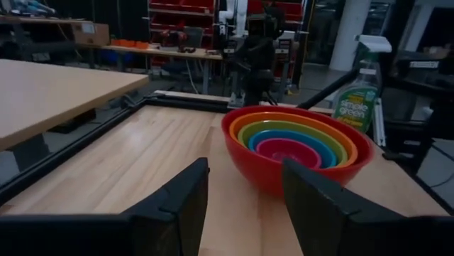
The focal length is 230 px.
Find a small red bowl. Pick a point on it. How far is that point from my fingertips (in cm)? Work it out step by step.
Where the fingertips would meet: at (249, 170), depth ≈ 11.0 cm
Small red bowl: at (277, 148), depth ≈ 45.5 cm
Forward = object depth − fingertip depth = 45.5 − 11.0 = 34.5 cm
Right of the fingertips ≈ 8.6 cm
Down from the fingertips ≈ 1.8 cm
Straight-line distance = √(forward² + right² + down²) = √(34.5² + 8.6² + 1.8²) = 35.6 cm
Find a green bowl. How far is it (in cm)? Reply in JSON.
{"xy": [268, 124], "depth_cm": 48.6}
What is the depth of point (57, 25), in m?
3.482
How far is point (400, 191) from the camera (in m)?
0.447
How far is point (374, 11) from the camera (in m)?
4.402
